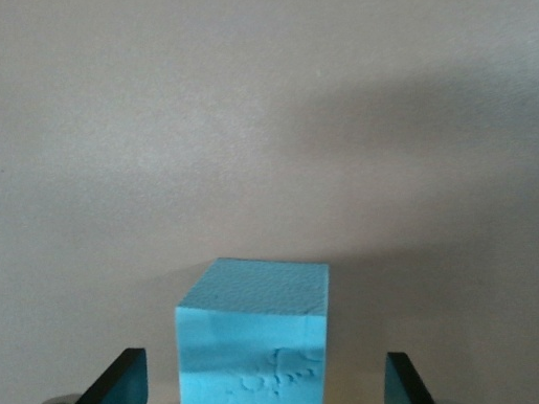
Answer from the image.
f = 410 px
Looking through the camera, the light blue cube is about sixteen centimetres away.
